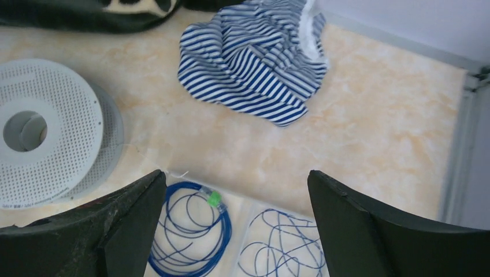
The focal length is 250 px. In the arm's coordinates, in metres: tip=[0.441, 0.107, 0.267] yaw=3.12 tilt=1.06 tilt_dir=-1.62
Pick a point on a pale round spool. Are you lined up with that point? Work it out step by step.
Pale round spool: pixel (51, 119)
Where the gripper would land if it went straight down: (231, 183)
Offset right in the picture: about -0.239 m
Offset up in the picture: about 0.078 m
Picture right, in the arm's axes = (cos(yaw), sin(yaw)) = (cos(3.12), sin(3.12)) = (-1.000, 0.022)
Picture up, in the arm's axes = (-sin(yaw), cos(yaw)) = (-0.022, -1.000)
Move = offset right * picture right + offset up * picture up = -0.239 * (-1.000, 0.022) + 0.078 * (-0.022, -1.000) = (0.237, -0.083) m
New position = tip + move = (0.441, 0.107) + (0.237, -0.083) = (0.678, 0.024) m
Length of the move = sqrt(0.237^2 + (-0.083)^2) = 0.251 m
Lined up (within 0.02 m)? 0.251 >= 0.02, so no
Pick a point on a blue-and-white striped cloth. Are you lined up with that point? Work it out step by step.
Blue-and-white striped cloth: pixel (247, 70)
Where the gripper would land if it went straight down: (231, 183)
Offset right in the picture: about 0.020 m
Offset up in the picture: about 0.164 m
Picture right, in the arm's axes = (cos(yaw), sin(yaw)) = (cos(3.12), sin(3.12)) = (-1.000, 0.022)
Picture up, in the arm's axes = (-sin(yaw), cos(yaw)) = (-0.022, -1.000)
Move = offset right * picture right + offset up * picture up = 0.020 * (-1.000, 0.022) + 0.164 * (-0.022, -1.000) = (-0.024, -0.164) m
New position = tip + move = (0.441, 0.107) + (-0.024, -0.164) = (0.417, -0.057) m
Length of the move = sqrt((-0.024)^2 + (-0.164)^2) = 0.166 m
Lined up (within 0.02 m)? 0.166 >= 0.02, so no
